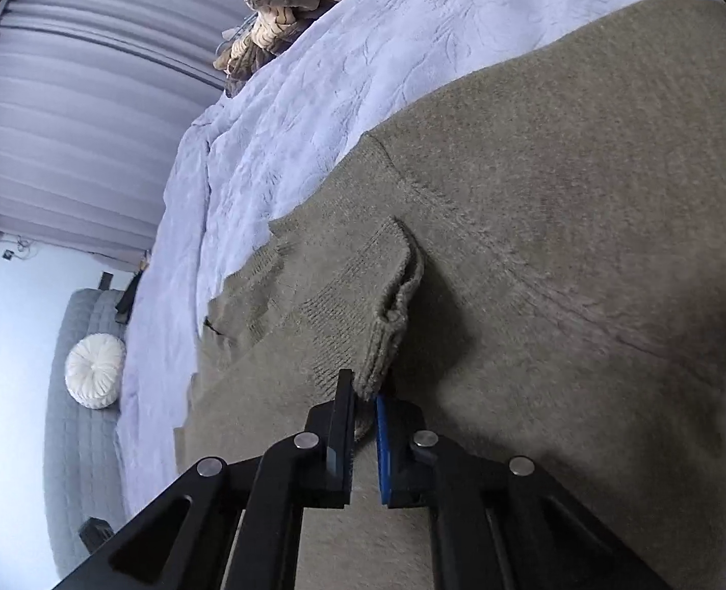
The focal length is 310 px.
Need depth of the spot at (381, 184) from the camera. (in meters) 0.145 meters
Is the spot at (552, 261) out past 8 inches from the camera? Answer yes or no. no
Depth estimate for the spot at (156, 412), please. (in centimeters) 42.8 centimeters
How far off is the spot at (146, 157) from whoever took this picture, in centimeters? 132.4 centimeters
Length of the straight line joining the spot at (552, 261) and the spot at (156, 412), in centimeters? 57.8 centimeters
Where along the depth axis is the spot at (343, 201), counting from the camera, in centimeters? 16.6 centimeters
